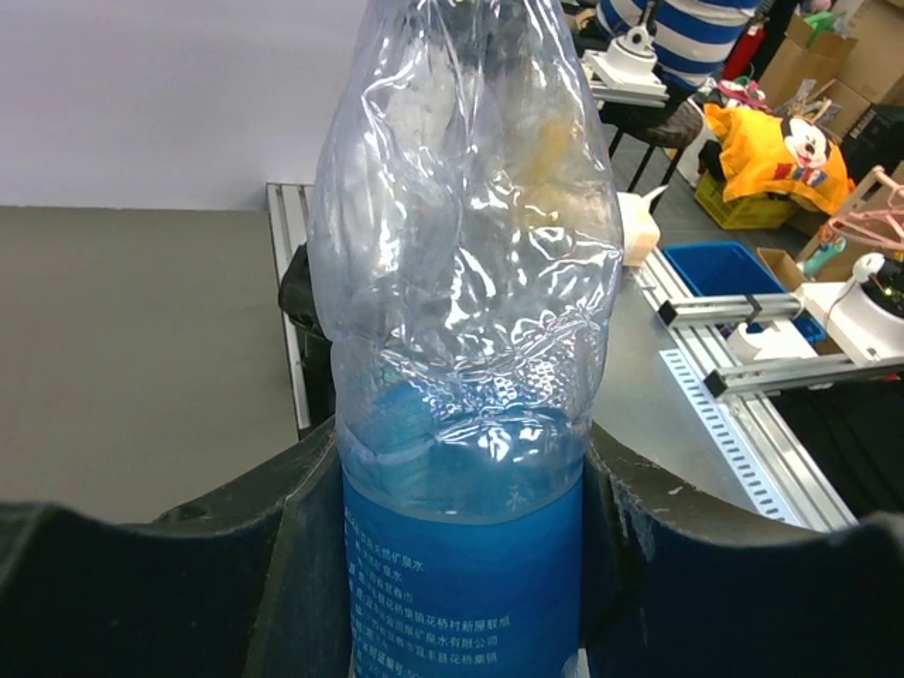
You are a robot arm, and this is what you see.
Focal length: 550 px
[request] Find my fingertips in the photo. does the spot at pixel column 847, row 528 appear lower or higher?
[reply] lower
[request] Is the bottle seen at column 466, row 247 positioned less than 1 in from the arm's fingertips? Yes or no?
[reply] no
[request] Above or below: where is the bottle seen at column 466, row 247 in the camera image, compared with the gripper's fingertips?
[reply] above
